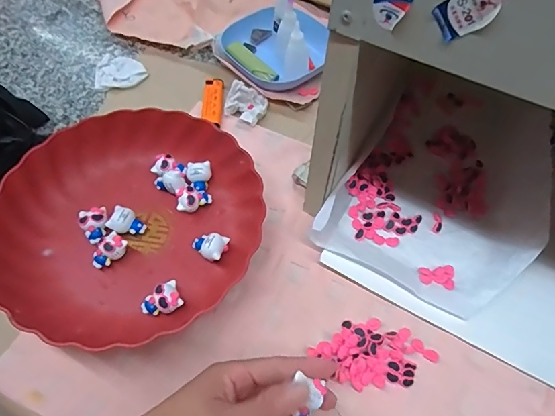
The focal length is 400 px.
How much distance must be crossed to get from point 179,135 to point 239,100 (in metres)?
0.095

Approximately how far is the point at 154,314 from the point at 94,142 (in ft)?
0.651

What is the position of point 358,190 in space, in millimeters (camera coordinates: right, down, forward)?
(84, -18, 415)

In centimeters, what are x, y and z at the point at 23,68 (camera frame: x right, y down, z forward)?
(-34.4, -18.9, 54.6)

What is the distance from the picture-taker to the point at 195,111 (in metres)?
0.499

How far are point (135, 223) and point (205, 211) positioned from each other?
7.0 cm

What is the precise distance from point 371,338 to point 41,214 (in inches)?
13.50

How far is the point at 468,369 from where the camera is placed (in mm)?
343

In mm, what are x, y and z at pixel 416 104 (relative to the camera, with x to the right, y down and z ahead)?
(170, -127, 491)

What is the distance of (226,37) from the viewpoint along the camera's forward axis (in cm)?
55.4

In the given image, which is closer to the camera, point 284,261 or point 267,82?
point 284,261

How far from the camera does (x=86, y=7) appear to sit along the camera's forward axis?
0.624 meters

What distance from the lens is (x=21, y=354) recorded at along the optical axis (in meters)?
0.347

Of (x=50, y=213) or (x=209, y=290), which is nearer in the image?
(x=209, y=290)

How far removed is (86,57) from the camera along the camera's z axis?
1.827 ft

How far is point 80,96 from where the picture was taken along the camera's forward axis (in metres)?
0.515

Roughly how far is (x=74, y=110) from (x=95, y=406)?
35.0cm

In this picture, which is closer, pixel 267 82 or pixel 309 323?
pixel 309 323

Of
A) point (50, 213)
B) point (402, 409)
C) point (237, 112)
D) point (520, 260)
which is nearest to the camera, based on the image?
point (402, 409)

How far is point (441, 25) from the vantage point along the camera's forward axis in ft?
0.679

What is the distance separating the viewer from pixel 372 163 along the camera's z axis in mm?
433

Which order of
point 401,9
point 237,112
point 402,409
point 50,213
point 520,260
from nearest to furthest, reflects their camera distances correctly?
point 401,9, point 402,409, point 520,260, point 50,213, point 237,112

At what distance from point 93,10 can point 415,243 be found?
1.907ft
